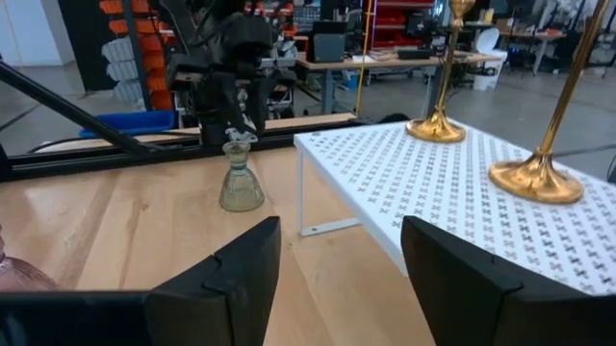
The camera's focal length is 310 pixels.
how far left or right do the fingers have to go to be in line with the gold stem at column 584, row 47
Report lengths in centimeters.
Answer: 17.8 cm to the right.
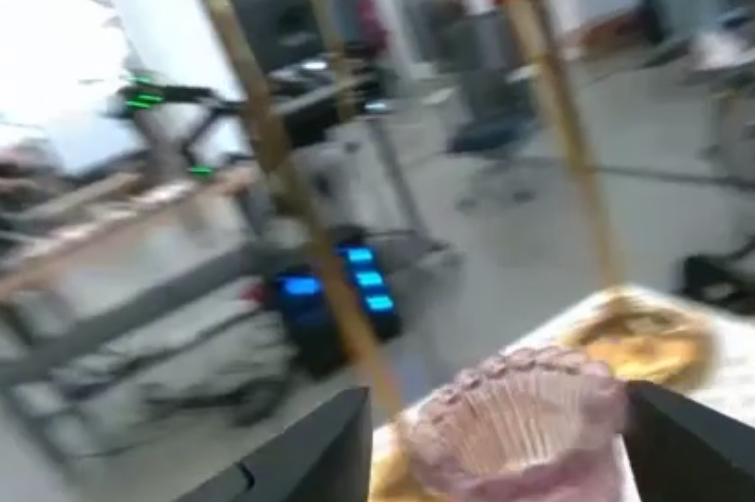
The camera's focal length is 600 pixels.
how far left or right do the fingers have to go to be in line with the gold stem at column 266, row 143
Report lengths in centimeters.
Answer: 5.6 cm to the left.
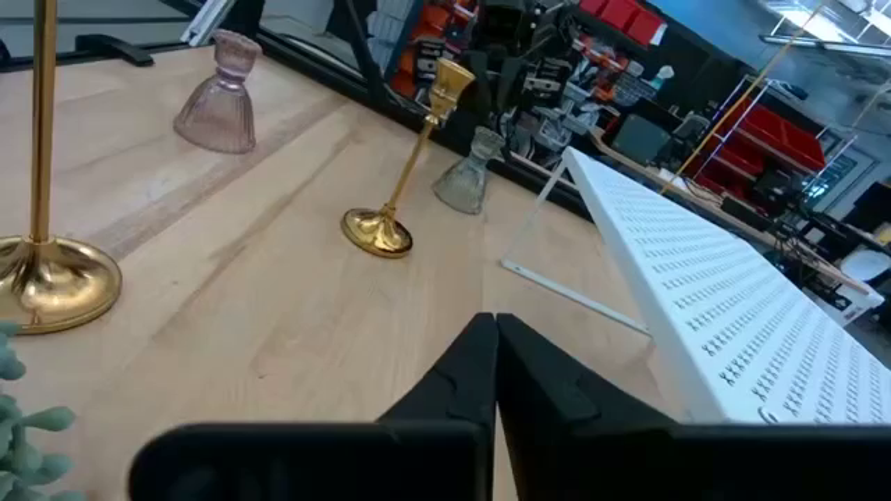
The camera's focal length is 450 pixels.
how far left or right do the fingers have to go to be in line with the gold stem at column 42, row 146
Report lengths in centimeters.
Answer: 18.6 cm to the left.
